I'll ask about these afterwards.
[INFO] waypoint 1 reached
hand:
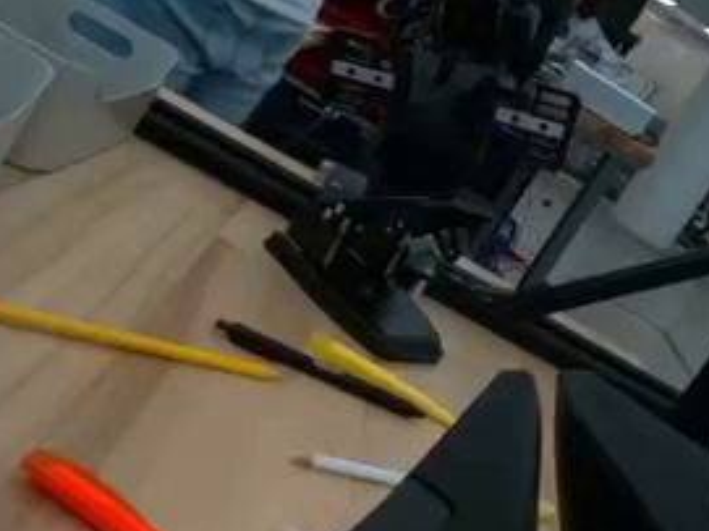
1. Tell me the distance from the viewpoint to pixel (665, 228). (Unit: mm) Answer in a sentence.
The distance between the camera and pixel (665, 228) comes out to 4721 mm.
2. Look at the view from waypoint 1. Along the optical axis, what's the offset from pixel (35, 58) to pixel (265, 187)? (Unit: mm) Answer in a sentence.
How much farther pixel (265, 187) is than pixel (35, 58) from the camera: 238 mm.
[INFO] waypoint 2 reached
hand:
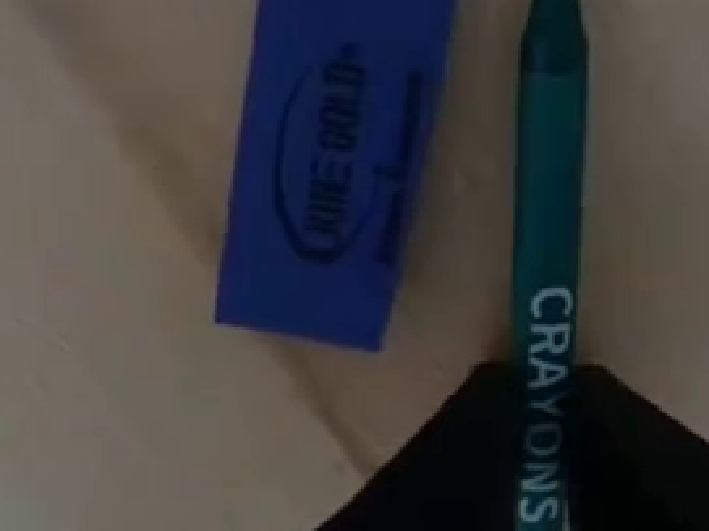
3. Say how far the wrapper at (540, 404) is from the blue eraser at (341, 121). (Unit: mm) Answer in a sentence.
distance from the wrapper at (540, 404) to the blue eraser at (341, 121) is roughly 41 mm
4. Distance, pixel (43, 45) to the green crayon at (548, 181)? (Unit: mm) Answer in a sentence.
The distance of pixel (43, 45) from the green crayon at (548, 181) is about 62 mm.
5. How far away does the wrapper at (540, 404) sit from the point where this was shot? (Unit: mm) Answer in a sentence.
Measured from the camera, the wrapper at (540, 404) is 101 mm away.
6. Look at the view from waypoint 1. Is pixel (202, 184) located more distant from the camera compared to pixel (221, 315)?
Yes
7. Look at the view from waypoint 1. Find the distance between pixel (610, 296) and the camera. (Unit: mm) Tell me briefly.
The z-distance from the camera to pixel (610, 296) is 757 mm.
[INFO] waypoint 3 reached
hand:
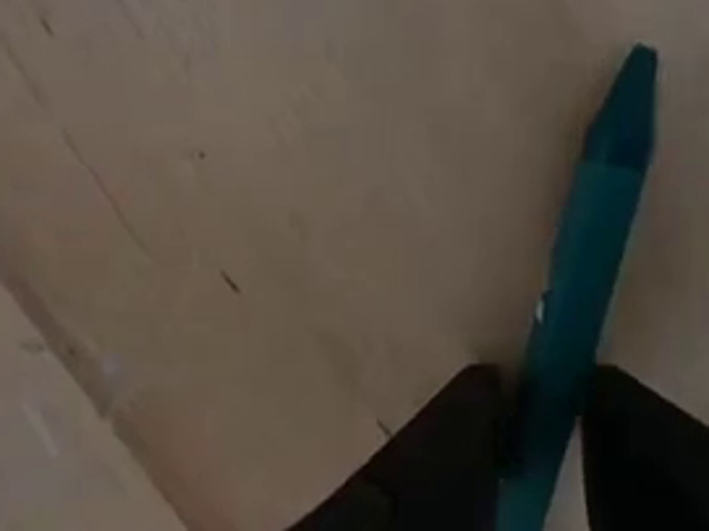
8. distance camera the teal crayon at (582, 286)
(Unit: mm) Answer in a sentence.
The z-distance from the camera to the teal crayon at (582, 286) is 95 mm.
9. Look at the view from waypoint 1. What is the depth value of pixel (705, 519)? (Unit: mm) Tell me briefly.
Along the camera's viewing axis, pixel (705, 519) is 63 mm out.
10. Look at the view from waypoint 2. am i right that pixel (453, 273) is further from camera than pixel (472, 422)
Yes
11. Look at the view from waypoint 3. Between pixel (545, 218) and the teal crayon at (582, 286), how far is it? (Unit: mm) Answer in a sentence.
The vector from the teal crayon at (582, 286) to pixel (545, 218) has a length of 9 mm.
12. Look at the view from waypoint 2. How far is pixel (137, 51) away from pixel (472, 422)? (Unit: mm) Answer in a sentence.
Pixel (472, 422) lies at a distance from pixel (137, 51) of about 59 mm.
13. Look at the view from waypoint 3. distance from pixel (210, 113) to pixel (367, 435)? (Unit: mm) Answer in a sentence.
The real-world distance between pixel (210, 113) and pixel (367, 435) is approximately 44 mm.
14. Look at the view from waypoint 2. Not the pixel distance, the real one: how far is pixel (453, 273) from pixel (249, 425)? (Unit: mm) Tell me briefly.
The straight-line distance between pixel (453, 273) and pixel (249, 425) is 35 mm.
